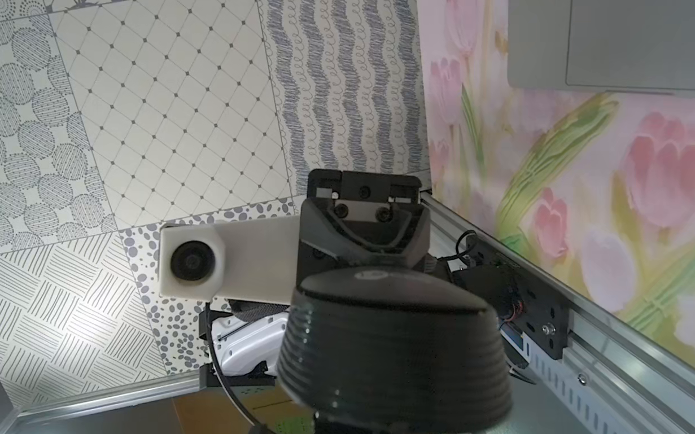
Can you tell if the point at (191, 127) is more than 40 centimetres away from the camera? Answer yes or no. Yes
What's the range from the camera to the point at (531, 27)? About 37.1 centimetres
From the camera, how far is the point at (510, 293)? About 47.0 centimetres
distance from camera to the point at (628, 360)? About 33.8 centimetres
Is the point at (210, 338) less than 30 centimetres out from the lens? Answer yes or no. No
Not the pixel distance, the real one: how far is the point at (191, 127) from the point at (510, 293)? About 57.0 centimetres
